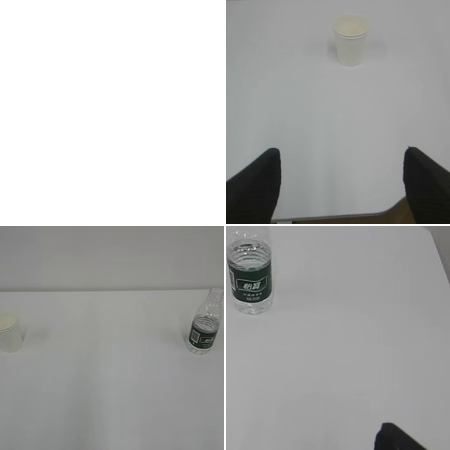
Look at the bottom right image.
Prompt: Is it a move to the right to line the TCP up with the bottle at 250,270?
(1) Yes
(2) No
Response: 2

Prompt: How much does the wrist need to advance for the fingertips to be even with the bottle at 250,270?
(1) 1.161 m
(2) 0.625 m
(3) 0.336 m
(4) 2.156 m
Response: 3

